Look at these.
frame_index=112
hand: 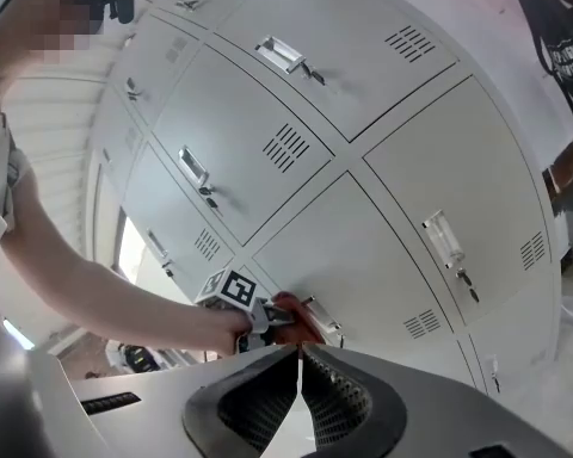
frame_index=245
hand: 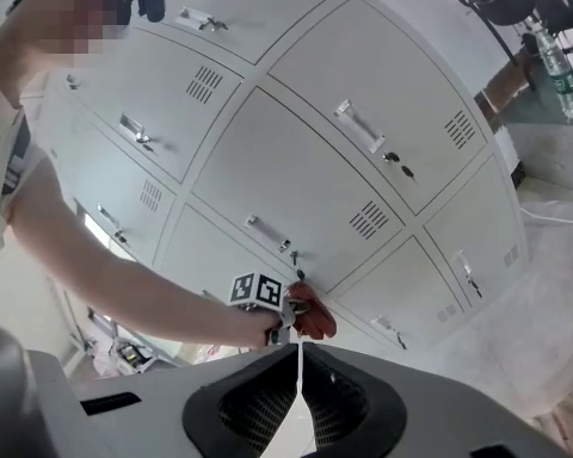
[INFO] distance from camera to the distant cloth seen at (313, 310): 39.0 cm
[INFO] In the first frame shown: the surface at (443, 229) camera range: 24.8 cm
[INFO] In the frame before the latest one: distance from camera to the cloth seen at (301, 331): 32.7 cm
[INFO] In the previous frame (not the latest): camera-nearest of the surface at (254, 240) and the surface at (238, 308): The surface at (238, 308)
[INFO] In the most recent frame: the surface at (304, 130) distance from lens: 33.0 cm
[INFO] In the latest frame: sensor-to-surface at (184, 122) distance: 34.5 cm
